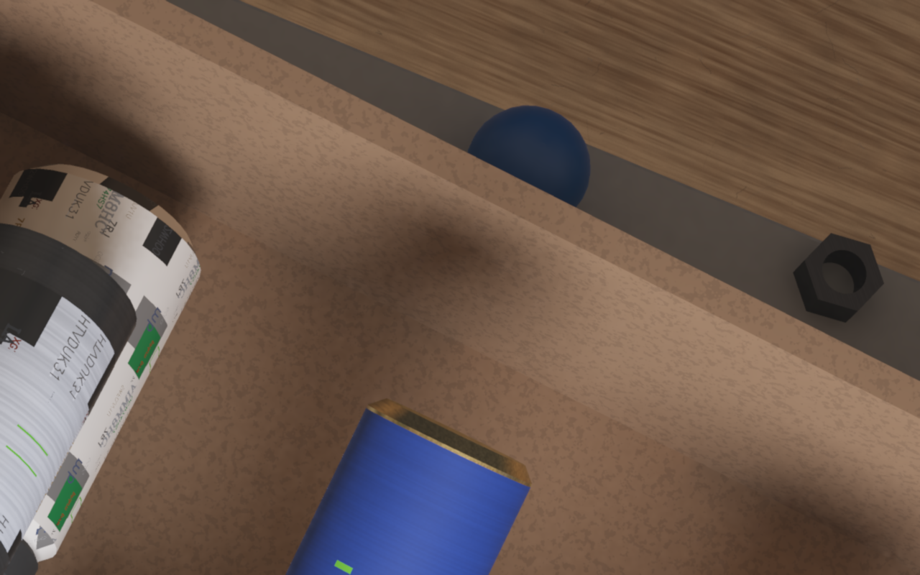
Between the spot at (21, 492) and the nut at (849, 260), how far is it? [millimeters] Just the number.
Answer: 342
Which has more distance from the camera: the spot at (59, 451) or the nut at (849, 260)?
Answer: nut at (849, 260)
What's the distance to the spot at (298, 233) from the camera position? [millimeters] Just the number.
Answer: 1033
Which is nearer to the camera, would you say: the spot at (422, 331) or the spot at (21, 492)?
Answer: spot at (21, 492)
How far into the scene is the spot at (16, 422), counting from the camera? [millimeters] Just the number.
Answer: 883
